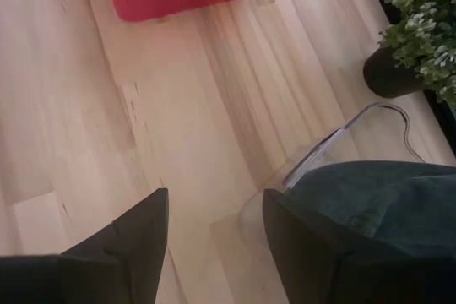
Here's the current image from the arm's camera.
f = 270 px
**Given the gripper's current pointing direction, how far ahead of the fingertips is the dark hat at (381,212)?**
about 0.078m

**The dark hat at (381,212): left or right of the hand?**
right

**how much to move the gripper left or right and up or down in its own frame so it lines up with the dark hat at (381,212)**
right: 0.128m / down: 0.056m

